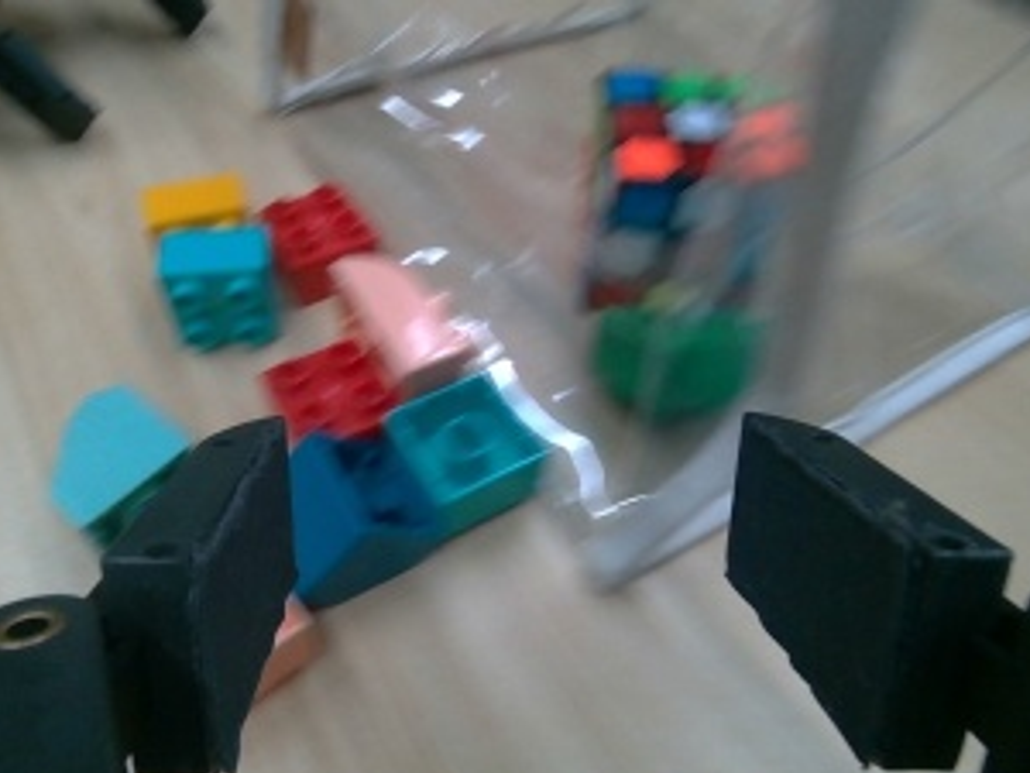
The breadth of the green toy brick located at (x=472, y=455) is about 32 mm.
In this image, the depth of the orange plastic building block located at (x=204, y=200) is roughly 232 mm.
